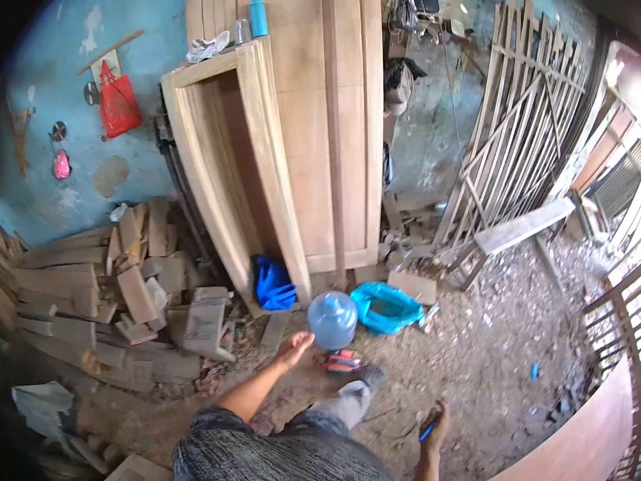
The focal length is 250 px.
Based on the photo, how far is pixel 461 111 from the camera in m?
1.21

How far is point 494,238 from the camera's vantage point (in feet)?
4.26

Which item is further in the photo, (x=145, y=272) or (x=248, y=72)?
(x=145, y=272)

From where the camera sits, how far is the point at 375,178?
1297 mm

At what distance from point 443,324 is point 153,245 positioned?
2135 millimetres

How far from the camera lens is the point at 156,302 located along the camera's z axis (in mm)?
1362

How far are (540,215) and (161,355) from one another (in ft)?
10.75

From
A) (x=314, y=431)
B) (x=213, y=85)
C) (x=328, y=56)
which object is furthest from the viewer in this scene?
(x=213, y=85)

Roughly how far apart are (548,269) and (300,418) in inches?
102.65

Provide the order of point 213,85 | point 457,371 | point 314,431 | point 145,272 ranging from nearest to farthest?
point 314,431
point 213,85
point 457,371
point 145,272

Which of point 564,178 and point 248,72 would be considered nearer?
point 248,72

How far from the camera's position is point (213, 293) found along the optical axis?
1418mm

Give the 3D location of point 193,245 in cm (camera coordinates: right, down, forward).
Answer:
(-88.8, 2.9, 155.1)

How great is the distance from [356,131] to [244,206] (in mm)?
734

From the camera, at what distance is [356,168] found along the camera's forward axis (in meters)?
1.25

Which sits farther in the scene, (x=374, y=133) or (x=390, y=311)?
(x=390, y=311)

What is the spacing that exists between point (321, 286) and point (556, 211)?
2.37 metres

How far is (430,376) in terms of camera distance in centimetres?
126.9

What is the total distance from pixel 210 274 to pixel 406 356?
1.45 m

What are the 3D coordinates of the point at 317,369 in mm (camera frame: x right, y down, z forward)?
(-34, 792, 1374)

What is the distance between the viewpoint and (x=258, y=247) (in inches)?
65.08

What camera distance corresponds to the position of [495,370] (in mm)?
1173

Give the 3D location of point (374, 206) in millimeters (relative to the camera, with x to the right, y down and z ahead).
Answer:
(315, -202, 1416)
